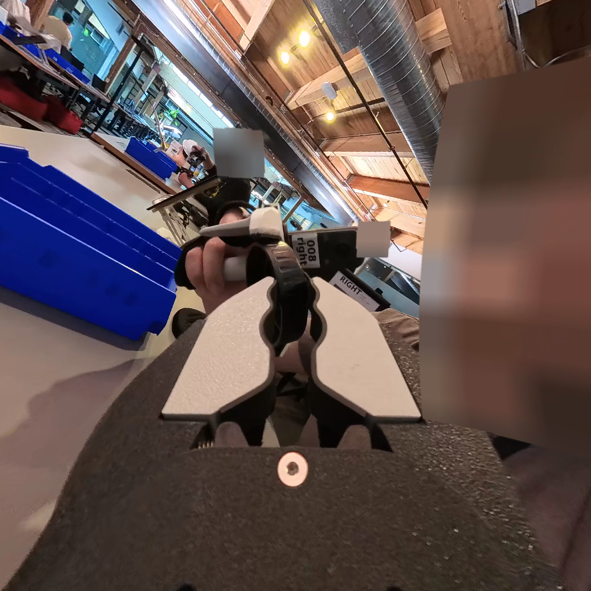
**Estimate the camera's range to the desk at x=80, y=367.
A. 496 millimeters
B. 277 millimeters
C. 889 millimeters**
B.

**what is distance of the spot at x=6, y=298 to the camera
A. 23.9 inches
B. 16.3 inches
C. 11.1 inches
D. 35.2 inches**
C.

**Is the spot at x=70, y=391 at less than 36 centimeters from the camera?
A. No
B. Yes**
B.

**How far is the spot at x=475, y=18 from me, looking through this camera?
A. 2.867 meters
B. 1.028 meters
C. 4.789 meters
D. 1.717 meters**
D.

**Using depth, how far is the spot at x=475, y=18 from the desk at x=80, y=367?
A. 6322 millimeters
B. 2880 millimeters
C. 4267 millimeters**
B.

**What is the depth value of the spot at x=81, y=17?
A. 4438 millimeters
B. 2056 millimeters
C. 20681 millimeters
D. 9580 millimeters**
A.

